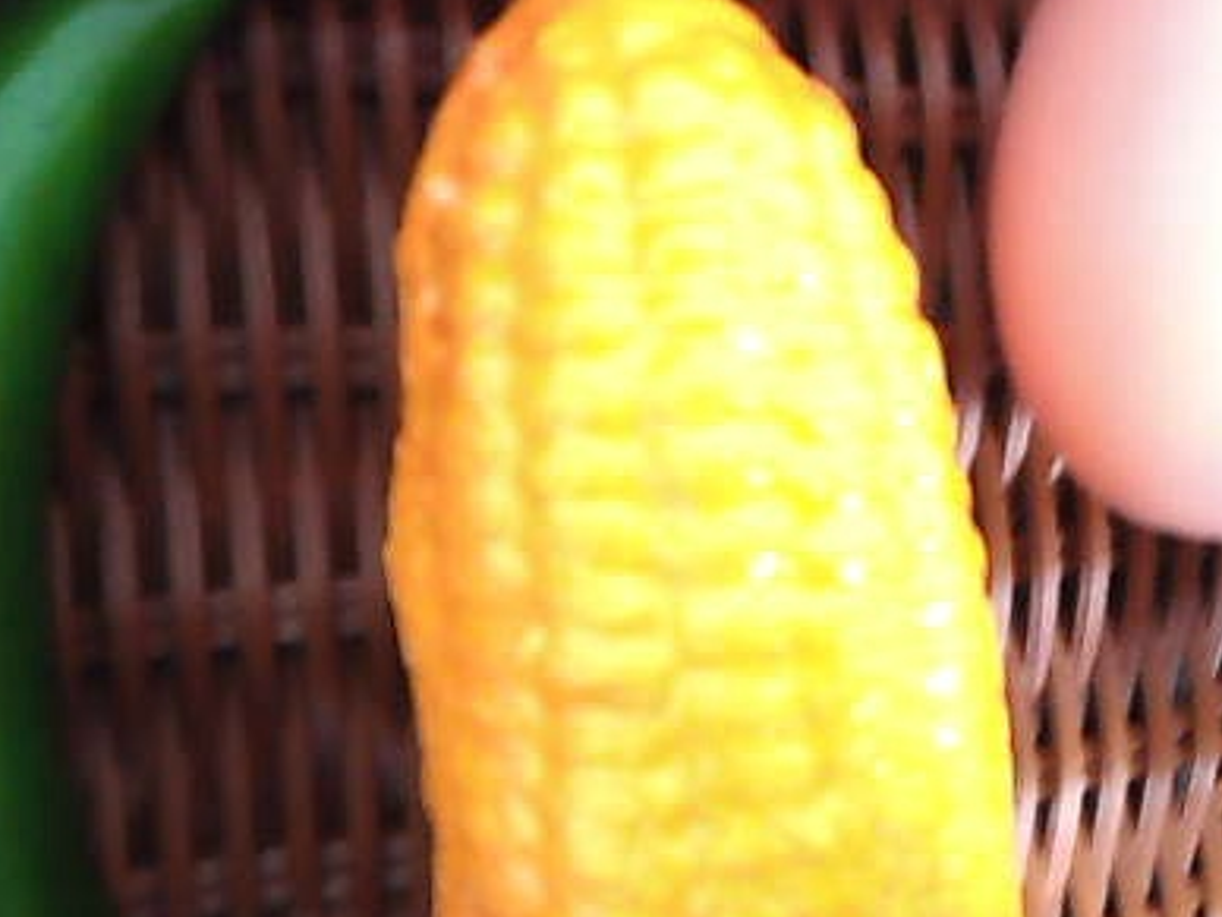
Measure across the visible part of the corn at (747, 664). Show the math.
True size ≈ 3.7 cm
Opposite edges: (416, 703), (995, 635)
Apparent size = √((995 - 416)² + (703 - 635)²) = 583 px
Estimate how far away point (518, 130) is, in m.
0.087
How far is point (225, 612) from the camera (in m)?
0.126
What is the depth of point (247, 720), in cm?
12.7
